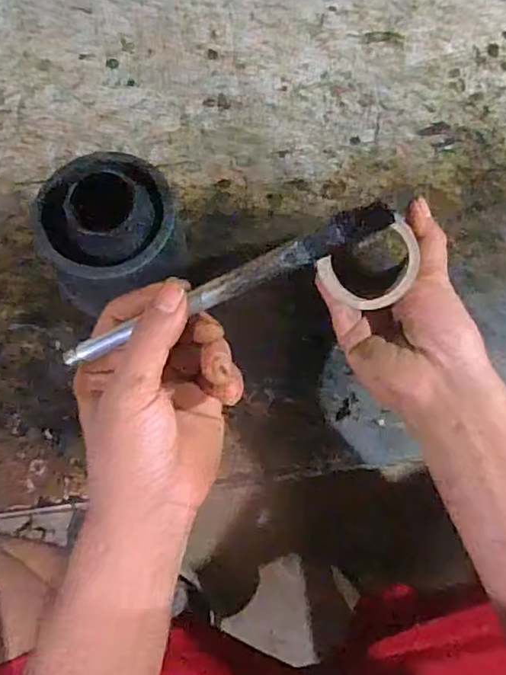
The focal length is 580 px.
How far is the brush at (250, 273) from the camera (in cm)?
30.8
